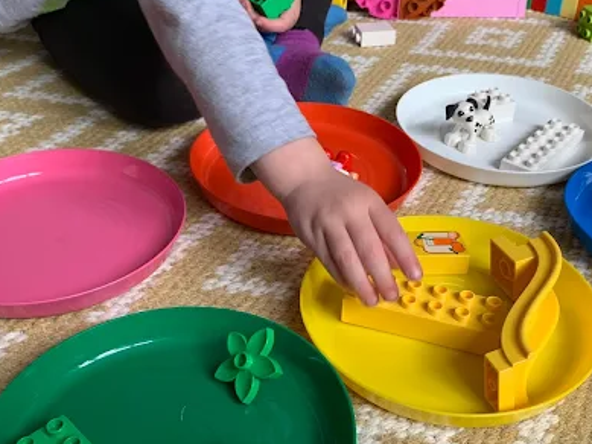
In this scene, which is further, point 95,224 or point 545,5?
point 545,5

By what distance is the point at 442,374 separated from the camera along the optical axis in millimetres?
508

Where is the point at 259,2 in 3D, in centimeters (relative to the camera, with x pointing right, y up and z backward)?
(-4, 24, -86)

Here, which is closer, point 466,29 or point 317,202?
point 317,202

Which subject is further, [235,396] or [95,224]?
[95,224]

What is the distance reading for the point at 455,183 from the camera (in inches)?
28.6

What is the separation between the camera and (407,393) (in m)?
0.49

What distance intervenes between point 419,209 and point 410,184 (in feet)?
0.08

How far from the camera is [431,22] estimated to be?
3.60 ft

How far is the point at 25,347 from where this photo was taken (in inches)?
21.2

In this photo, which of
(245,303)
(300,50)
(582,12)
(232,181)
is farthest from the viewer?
(582,12)

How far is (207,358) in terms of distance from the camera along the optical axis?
20.5 inches

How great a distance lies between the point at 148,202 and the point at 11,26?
1.28 feet

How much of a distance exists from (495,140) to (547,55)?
0.91 feet

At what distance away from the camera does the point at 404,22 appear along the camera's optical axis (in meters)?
1.10

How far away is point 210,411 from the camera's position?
1.59 ft

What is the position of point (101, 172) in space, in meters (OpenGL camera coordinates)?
(-0.18, 0.04, -0.71)

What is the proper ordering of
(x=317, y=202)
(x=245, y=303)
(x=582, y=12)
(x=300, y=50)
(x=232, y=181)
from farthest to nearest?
(x=582, y=12)
(x=300, y=50)
(x=232, y=181)
(x=245, y=303)
(x=317, y=202)

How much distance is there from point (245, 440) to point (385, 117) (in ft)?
1.56

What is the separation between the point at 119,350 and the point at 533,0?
88 cm

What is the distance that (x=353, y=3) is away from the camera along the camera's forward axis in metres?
1.12

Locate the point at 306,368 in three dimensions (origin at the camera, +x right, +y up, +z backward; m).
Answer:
(0.01, -0.10, -0.50)

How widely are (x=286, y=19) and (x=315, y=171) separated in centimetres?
42
